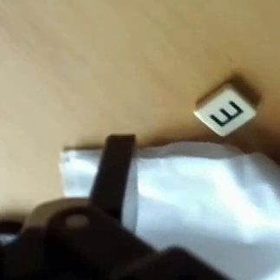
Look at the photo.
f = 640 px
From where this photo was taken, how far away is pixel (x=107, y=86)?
About 23.6 cm
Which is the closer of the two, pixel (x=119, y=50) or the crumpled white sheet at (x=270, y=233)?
Pixel (x=119, y=50)
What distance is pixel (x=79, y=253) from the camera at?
About 10.9 cm
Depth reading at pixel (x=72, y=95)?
About 23.8 cm
